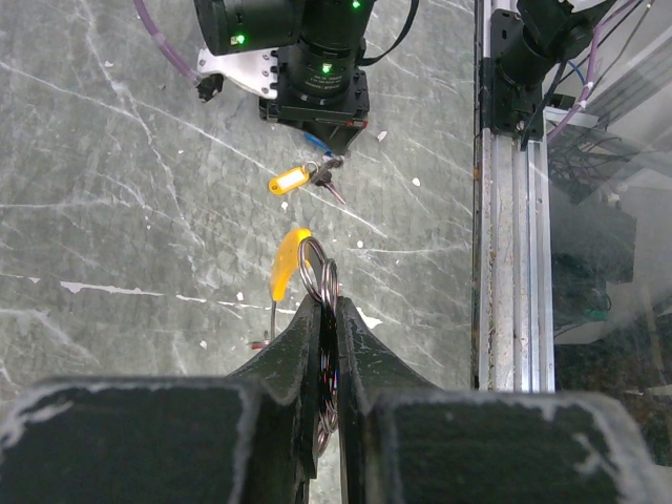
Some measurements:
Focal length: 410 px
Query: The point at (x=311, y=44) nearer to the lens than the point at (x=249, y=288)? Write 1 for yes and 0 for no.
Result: 1
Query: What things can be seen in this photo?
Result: There is a dark gripper holding looped metal wire, a yellow-orange object, a yellow key tag, black robot parts with green lights, purple cables, a metal rail and a grey marbled surface.
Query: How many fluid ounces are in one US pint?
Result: There are 16 US fluid ounces in one US pint.
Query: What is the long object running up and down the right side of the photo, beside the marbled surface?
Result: It is a silver metal rail or frame bar.
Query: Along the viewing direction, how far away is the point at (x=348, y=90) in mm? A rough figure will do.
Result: The point at (x=348, y=90) sits about 375 mm away.
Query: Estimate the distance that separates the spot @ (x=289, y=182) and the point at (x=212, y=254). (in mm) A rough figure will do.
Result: It's about 117 mm.
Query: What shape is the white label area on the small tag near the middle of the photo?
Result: Roughly rectangular
